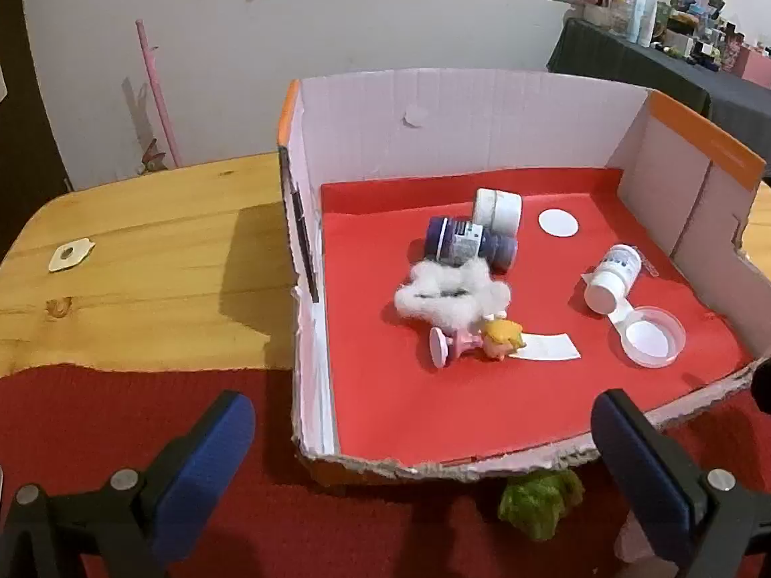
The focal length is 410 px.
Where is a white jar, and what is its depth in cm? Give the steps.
Position in the image: (496, 210)
Opposite edges: (474, 205), (520, 217)
Size in the image = sqrt((520 - 474)^2 + (217 - 205)^2) = 48 px
Actual size ≈ 3.2 cm
Depth = focal length * actual size / size in the image = 410 * 3.2 / 48 = 27.3 cm
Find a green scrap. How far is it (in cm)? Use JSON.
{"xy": [539, 498], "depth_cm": 14.3}
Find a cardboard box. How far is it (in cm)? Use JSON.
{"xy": [468, 133], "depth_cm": 28.4}
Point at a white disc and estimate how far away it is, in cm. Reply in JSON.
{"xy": [557, 221], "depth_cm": 31.0}
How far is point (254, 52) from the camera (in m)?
1.02
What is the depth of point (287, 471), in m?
0.17
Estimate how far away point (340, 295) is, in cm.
24.8
